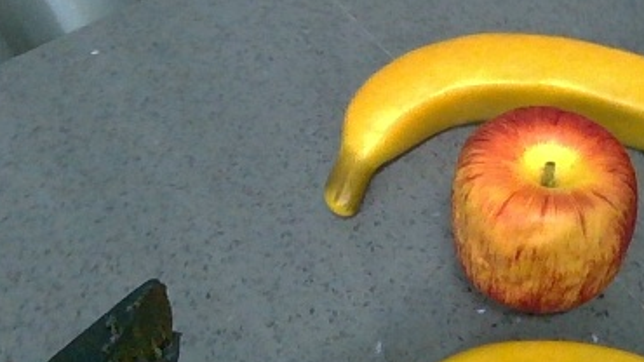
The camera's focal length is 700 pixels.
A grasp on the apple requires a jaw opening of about 6 cm.
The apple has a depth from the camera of 23 cm.
